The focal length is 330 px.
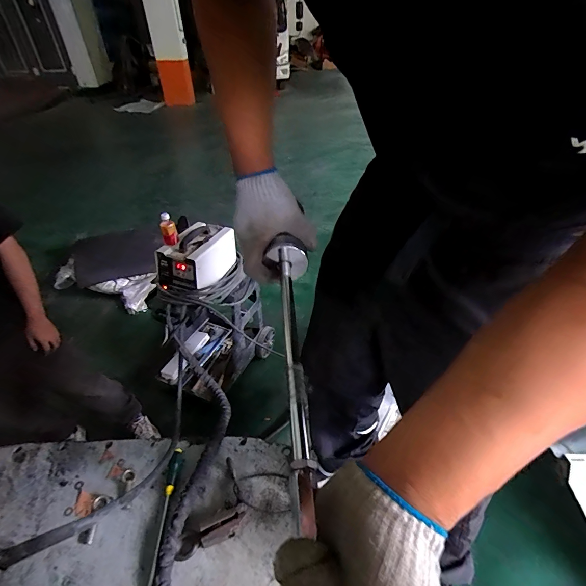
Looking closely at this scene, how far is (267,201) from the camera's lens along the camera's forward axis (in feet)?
1.387

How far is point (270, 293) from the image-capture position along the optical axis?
2341mm

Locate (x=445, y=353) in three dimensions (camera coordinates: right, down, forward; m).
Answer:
(0.226, 0.090, 0.484)

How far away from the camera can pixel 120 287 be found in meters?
2.378

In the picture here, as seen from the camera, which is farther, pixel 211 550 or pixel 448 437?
pixel 211 550

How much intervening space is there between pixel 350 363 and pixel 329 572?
0.459 m

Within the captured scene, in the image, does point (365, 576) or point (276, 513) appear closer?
point (365, 576)

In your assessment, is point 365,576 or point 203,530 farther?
point 203,530

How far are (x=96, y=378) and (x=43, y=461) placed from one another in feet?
1.938

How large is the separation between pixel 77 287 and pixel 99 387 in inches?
48.41

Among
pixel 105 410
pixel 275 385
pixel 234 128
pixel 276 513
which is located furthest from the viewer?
pixel 275 385

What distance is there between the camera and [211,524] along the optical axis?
2.808 feet

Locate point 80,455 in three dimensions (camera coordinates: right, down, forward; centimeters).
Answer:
(-67.4, 51.7, 103.6)

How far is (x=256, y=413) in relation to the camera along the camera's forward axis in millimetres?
1677

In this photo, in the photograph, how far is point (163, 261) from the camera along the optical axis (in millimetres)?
1385

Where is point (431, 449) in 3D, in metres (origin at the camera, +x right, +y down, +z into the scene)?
(0.095, 0.107, 0.223)

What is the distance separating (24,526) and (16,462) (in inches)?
9.02

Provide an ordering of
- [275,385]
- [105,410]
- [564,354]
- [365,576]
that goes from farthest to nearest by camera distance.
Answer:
1. [275,385]
2. [105,410]
3. [564,354]
4. [365,576]

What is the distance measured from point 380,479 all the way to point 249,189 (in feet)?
1.153

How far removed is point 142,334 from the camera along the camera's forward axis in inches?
73.89

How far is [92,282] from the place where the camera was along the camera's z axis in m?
2.430

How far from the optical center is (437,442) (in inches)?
8.83

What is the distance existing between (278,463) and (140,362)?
1058 mm
